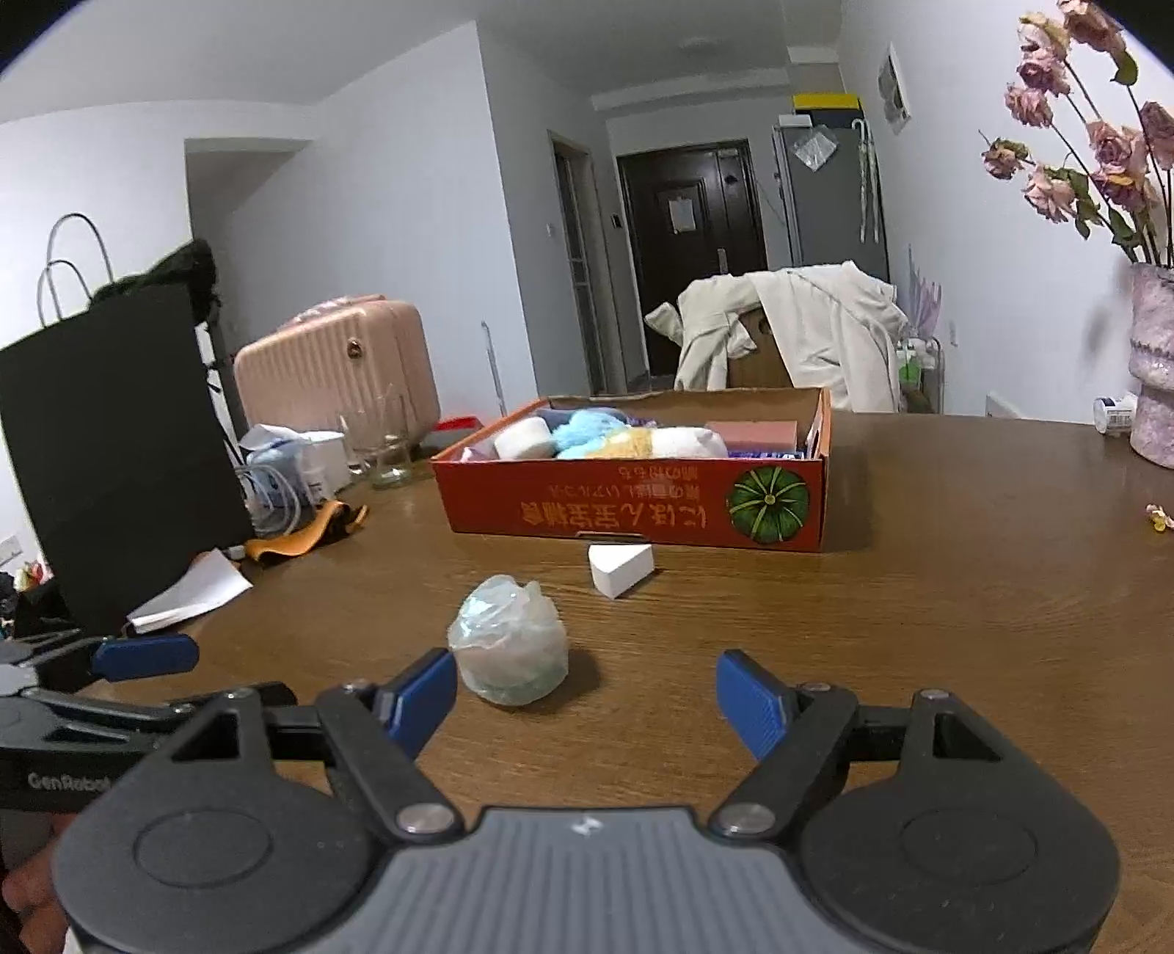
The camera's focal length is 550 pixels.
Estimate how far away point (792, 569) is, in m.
0.354
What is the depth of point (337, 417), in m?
0.719
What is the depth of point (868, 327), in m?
0.995
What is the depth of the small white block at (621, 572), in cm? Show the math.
True size ≈ 3.4 cm
Opposite edges: (621, 544), (621, 594)
Apparent size = 594 − 544 = 50 px
Distance from the camera = focal length × true size / apparent size = 550 × 3.4 / 50 = 37.4 cm
